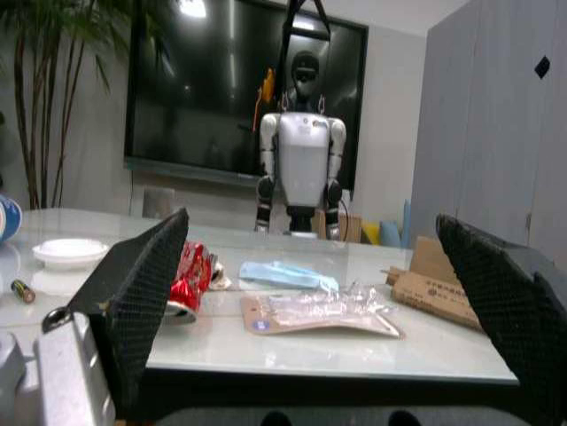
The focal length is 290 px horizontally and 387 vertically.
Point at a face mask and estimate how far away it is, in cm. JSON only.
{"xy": [288, 276], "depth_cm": 46.9}
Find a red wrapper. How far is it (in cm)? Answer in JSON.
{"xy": [188, 280], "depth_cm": 28.0}
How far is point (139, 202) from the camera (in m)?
2.461
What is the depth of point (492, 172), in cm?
138.2
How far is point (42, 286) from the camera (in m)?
0.342
